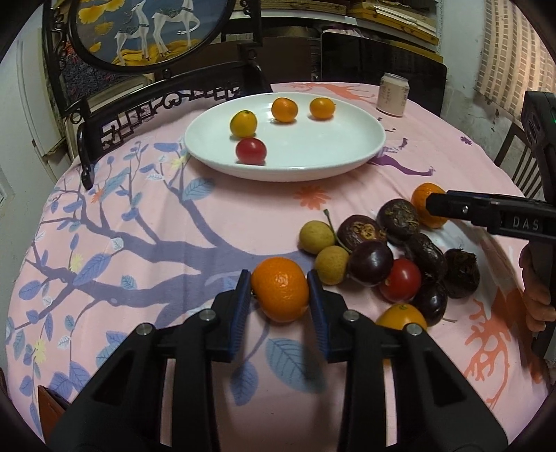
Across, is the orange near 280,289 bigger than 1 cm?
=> yes
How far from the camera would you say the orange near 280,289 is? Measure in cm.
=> Around 10.6 cm.
